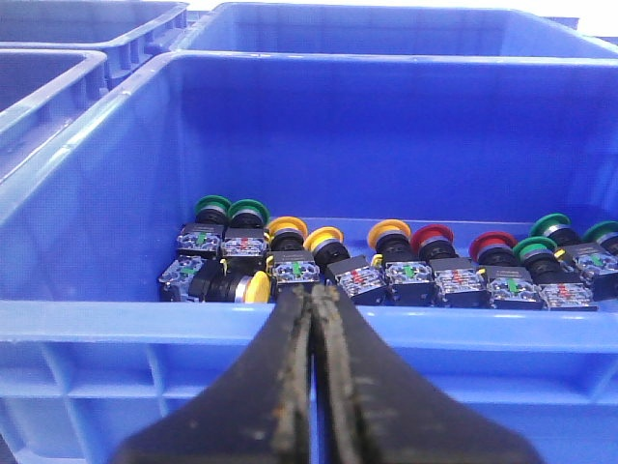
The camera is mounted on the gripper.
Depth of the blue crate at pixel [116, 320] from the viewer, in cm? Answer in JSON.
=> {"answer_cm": 13.4}
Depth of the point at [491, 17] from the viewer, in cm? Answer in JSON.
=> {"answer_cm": 68.4}
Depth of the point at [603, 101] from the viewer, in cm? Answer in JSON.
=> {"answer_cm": 41.9}
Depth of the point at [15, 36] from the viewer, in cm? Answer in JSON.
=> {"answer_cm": 68.5}
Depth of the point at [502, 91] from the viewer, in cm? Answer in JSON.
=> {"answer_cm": 41.4}
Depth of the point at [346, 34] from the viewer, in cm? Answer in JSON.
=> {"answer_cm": 69.4}
